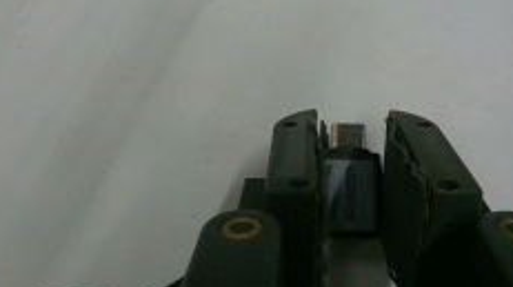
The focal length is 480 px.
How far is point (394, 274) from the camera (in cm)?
9.5
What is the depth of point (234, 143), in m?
0.117
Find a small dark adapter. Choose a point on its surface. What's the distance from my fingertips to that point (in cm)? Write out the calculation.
Where the fingertips would meet: at (347, 170), depth ≈ 11.4 cm
Small dark adapter: at (349, 163), depth ≈ 9.0 cm
Forward = object depth − fingertip depth = 9.0 − 11.4 = -2.4 cm
Right of the fingertips ≈ -0.2 cm
Down from the fingertips ≈ -0.3 cm
Straight-line distance = √(forward² + right² + down²) = √((-2.4)² + (-0.2)² + (-0.3)²) = 2.4 cm
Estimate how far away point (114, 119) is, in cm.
11.9
